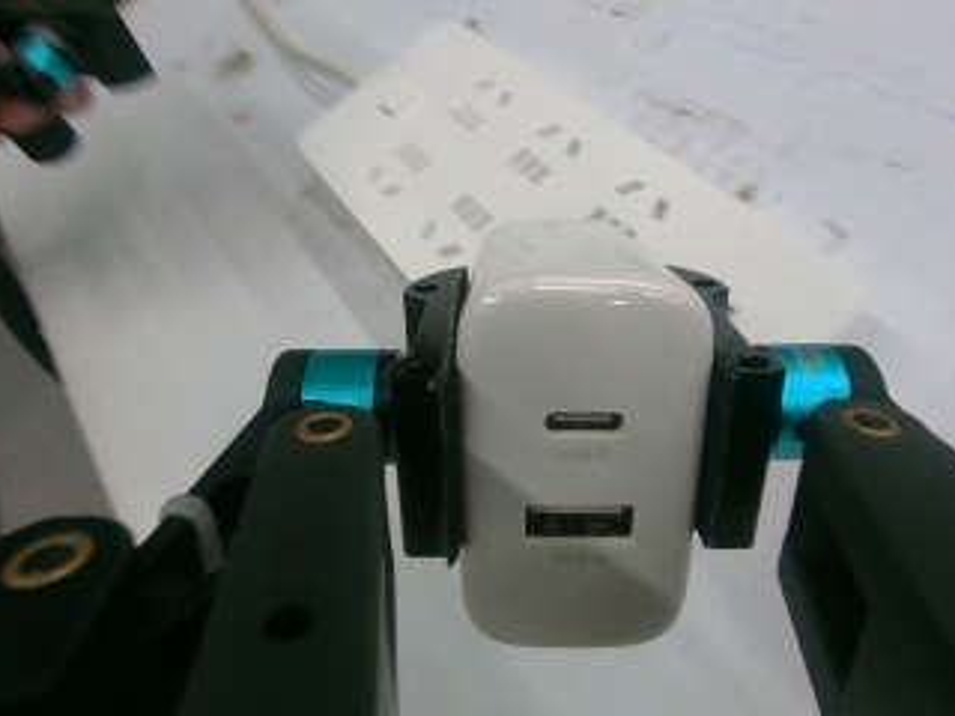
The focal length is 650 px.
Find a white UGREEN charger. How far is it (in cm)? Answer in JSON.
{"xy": [583, 356], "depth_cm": 8.3}
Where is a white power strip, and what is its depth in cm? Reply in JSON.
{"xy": [461, 147], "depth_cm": 23.4}
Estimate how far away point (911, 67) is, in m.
0.22
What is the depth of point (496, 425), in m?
0.09
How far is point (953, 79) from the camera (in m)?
0.21
